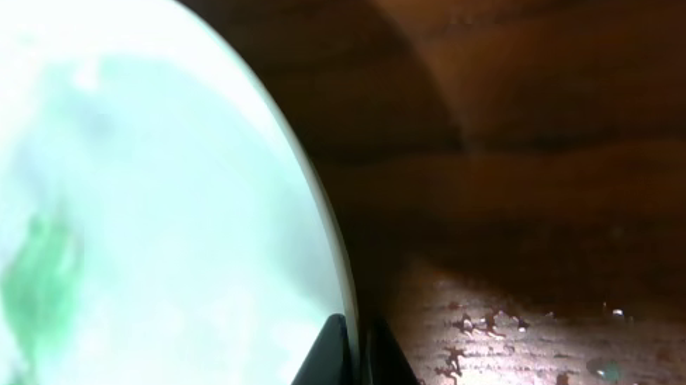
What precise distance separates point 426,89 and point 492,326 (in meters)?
0.059

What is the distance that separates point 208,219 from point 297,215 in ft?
0.075

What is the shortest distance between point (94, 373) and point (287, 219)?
0.250 ft

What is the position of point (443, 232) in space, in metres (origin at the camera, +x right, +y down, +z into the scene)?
(0.024, 0.010, 0.110)

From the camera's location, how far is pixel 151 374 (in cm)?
12.1

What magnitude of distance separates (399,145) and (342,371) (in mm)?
59

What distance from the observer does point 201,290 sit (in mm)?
112

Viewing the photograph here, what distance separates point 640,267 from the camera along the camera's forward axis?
0.304ft

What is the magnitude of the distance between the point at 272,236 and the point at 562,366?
0.072 meters

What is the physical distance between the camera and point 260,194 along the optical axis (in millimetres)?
103

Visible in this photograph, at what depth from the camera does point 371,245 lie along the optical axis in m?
0.119

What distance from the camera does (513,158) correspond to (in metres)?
0.101

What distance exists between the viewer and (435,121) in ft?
0.355

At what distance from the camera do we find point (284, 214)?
10.2cm

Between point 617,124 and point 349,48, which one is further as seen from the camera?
point 349,48

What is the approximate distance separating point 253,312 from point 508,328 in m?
0.060

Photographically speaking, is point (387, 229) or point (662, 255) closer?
point (662, 255)

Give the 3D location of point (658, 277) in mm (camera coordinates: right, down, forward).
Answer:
(64, 17, 92)

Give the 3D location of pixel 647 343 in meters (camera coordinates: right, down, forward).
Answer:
(0.064, 0.032, 0.094)

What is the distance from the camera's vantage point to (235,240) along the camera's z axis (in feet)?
0.351

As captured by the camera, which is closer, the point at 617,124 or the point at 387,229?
the point at 617,124
